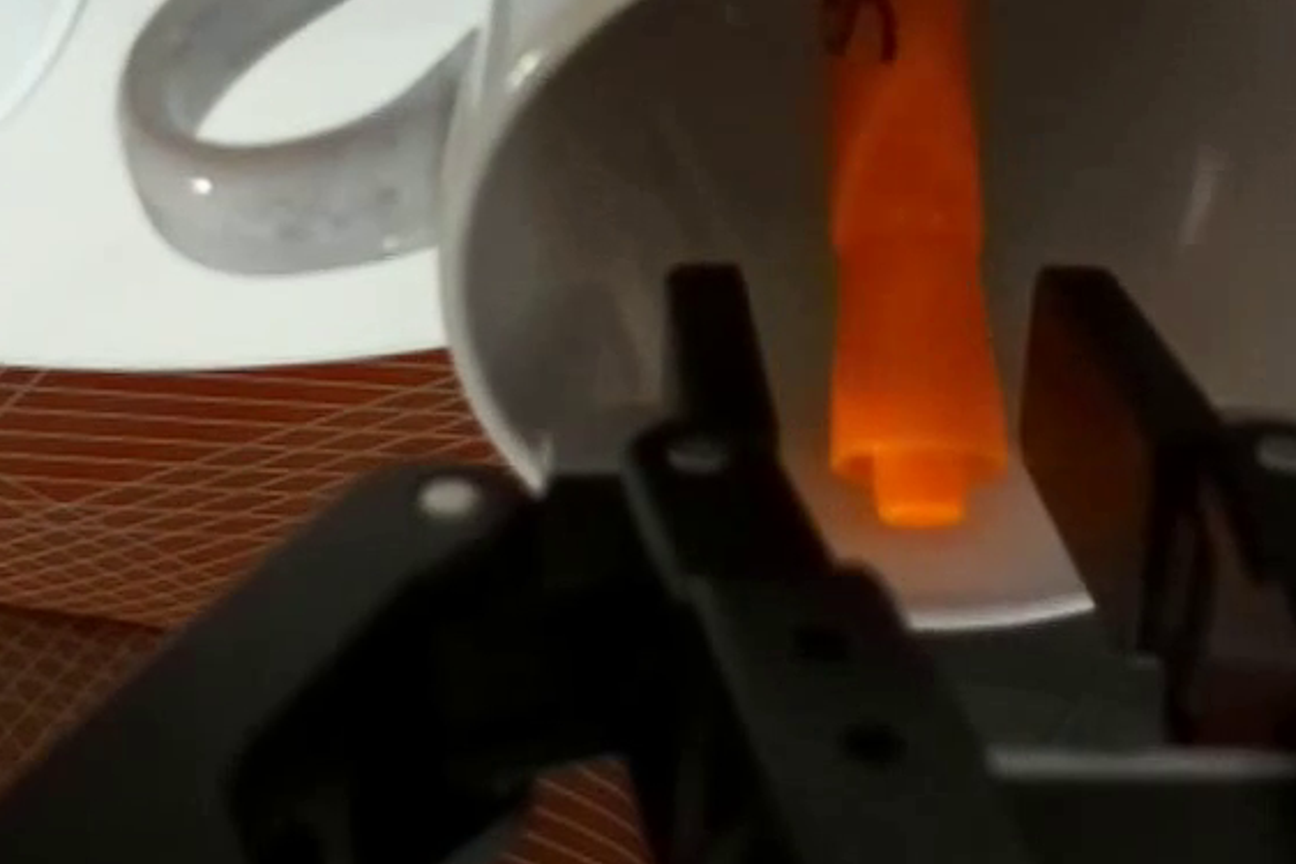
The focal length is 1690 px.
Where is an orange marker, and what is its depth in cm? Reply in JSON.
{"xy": [918, 404], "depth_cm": 17.2}
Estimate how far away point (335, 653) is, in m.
0.103
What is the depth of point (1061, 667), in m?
1.523
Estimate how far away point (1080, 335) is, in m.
0.153
